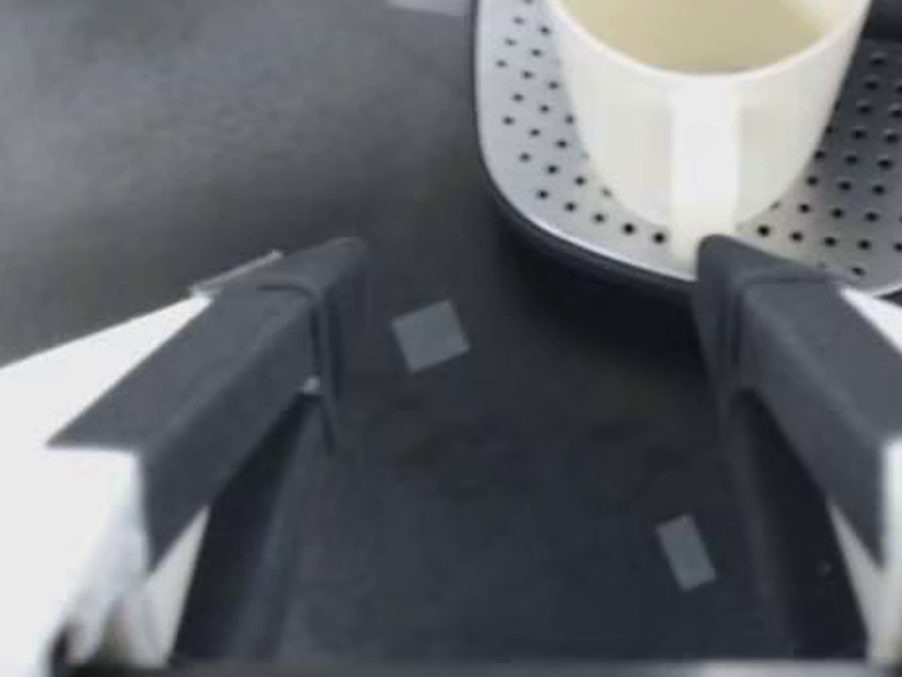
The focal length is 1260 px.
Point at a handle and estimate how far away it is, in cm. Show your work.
Location: (703, 113)
Edge pixels: (672, 174), (739, 175)
Size in pixels = √((739 - 672)² + (175 - 174)²) = 67 px
Actual size ≈ 1.6 cm
Depth = focal length × actual size / size in pixels = 1260 × 1.6 / 67 = 30.1 cm
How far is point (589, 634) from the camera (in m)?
0.337
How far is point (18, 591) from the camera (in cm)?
5.8
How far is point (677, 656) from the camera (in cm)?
33.2
